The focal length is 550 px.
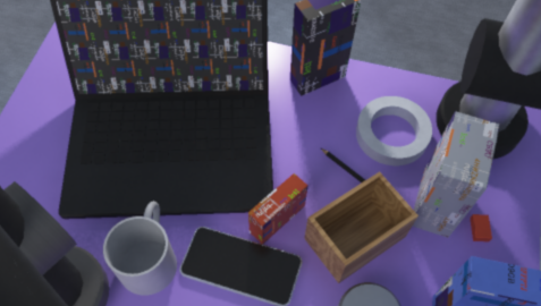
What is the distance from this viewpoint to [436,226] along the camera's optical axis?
766 mm

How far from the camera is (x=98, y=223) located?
791 millimetres

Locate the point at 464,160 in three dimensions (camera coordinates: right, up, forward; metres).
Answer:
(0.238, -0.009, 0.668)

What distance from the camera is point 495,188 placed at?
2.708ft

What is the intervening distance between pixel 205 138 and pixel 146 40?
0.560 ft

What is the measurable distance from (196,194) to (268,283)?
170 millimetres

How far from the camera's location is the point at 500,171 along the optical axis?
841 millimetres

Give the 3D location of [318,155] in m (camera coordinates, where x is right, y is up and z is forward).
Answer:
(0.074, -0.005, 0.852)

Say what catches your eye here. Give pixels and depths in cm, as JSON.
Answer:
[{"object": "block", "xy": [481, 228], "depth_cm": 77.5}, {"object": "phone", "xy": [242, 266], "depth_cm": 75.0}]

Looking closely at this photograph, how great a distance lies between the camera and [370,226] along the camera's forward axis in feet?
2.588

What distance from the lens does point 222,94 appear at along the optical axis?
894 mm

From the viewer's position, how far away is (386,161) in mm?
838

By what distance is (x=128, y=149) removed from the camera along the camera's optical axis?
84.0cm
